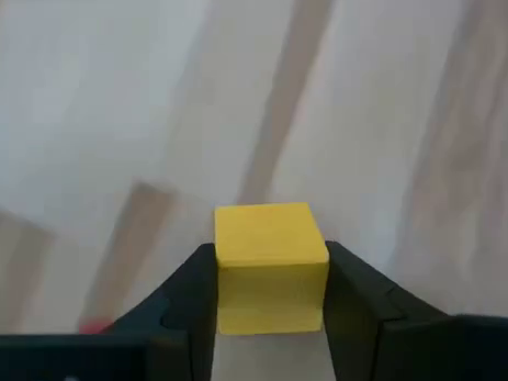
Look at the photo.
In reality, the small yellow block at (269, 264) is 0.029 m wide.
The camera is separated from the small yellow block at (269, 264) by 0.088 m.
